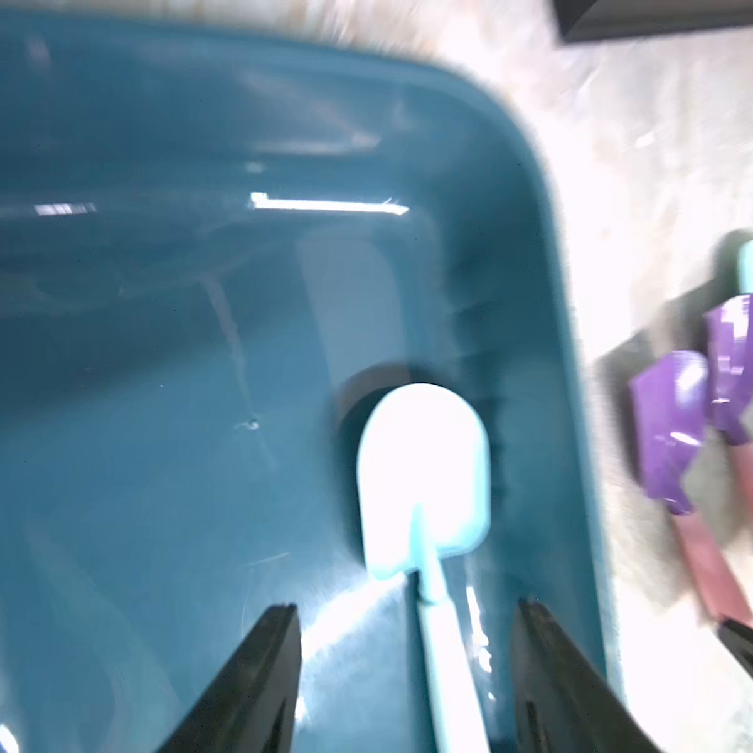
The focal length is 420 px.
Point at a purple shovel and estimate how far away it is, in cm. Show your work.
Location: (672, 385)
Edges: (662, 358), (711, 615)
Apparent size = √((711 − 662)² + (615 − 358)²) = 262 px
True size ≈ 17.5 cm
Depth = focal length × true size ÷ apparent size = 420 × 17.5 ÷ 262 = 28.1 cm
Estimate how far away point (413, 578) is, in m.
0.21
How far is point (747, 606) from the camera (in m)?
0.28
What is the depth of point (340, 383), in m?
0.20
